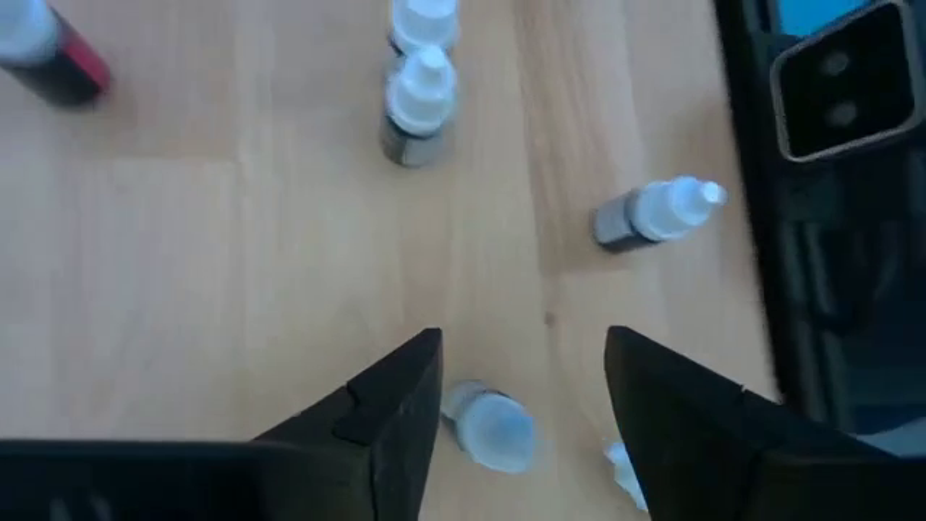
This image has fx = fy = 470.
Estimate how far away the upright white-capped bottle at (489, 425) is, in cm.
12.4
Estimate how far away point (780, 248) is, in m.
0.19
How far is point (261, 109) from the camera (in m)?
0.15
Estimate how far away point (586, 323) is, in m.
0.17
